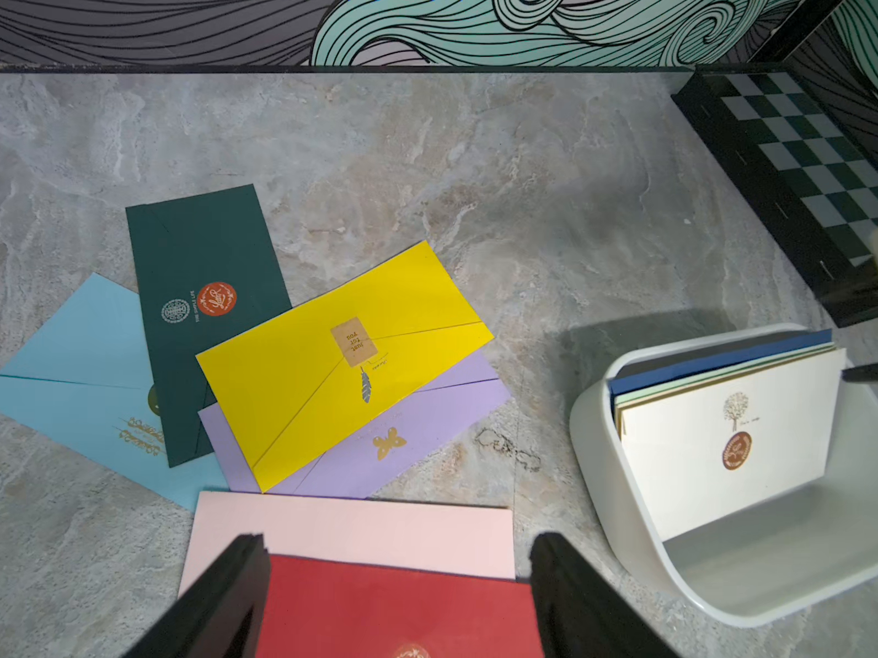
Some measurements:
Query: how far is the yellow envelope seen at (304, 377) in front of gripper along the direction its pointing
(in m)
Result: Looking down the gripper's axis, the fingertips are behind the yellow envelope seen at (304, 377) by 0.185m.
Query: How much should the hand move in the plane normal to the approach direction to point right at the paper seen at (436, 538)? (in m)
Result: In the gripper's frame, pointing the fingers straight at the paper seen at (436, 538) calls for a shift of 0.027m to the right and 0.151m down.
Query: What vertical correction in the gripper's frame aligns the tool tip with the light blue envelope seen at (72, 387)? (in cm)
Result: The up/down offset of the light blue envelope seen at (72, 387) from the tool axis, in the end effector's frame, is 6.6cm down.
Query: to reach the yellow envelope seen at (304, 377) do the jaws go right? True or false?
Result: false
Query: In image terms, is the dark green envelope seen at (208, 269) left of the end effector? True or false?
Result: true
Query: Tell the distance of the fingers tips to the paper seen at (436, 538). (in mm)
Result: Straight-line range from the fingertips to the paper seen at (436, 538): 190mm.
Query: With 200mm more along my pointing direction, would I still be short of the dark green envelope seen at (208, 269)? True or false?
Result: true
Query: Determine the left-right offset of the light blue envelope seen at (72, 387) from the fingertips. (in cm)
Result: I need to move sideways to line up with the light blue envelope seen at (72, 387), and the move is 24.0cm to the left.
